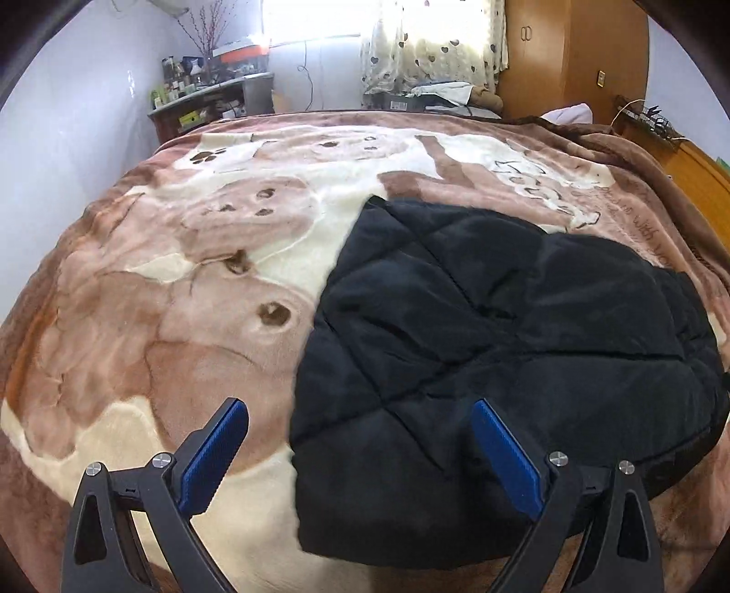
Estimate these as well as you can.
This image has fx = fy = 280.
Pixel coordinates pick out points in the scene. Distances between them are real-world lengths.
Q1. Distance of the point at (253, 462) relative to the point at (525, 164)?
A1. Roughly 81.4 centimetres

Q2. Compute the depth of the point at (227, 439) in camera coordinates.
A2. Roughly 8.7 centimetres

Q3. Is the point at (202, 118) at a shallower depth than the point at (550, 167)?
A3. No

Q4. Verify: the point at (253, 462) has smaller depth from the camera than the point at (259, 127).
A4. Yes

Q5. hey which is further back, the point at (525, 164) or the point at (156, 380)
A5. The point at (525, 164)

